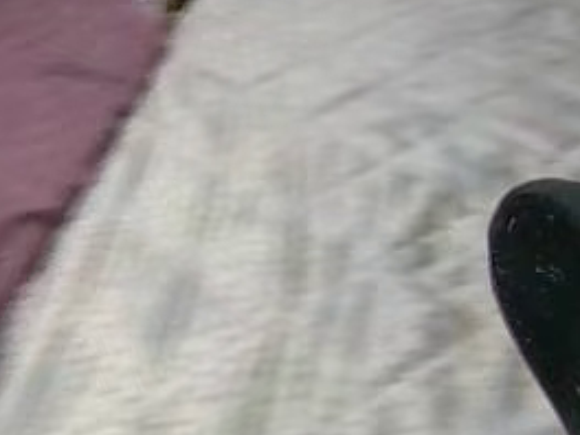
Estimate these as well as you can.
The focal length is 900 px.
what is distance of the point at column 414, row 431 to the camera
It's about 21.3 inches away.
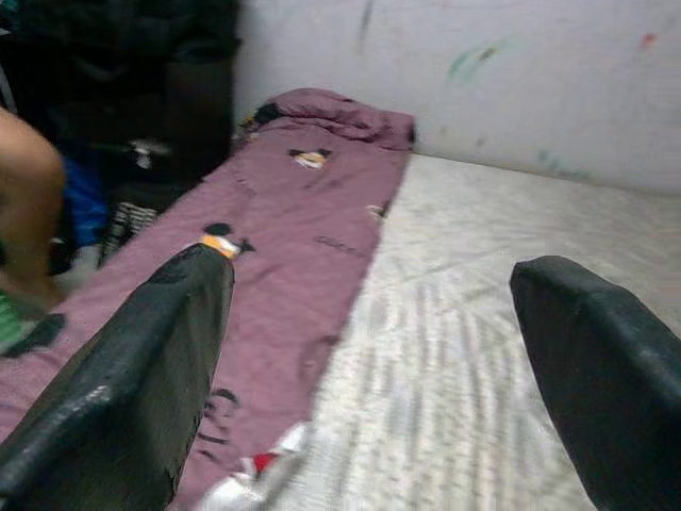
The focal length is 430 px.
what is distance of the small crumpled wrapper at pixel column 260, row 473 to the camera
It's about 16.4 inches away.
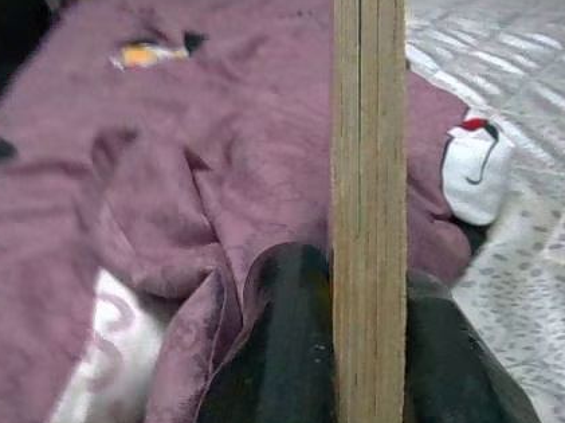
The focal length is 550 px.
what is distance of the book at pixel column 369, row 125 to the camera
It's about 2.6 inches away.
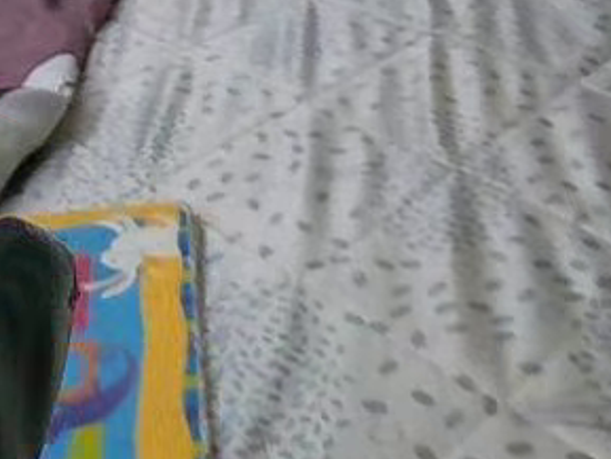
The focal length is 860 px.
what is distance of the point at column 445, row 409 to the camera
It's about 11.5 inches away.
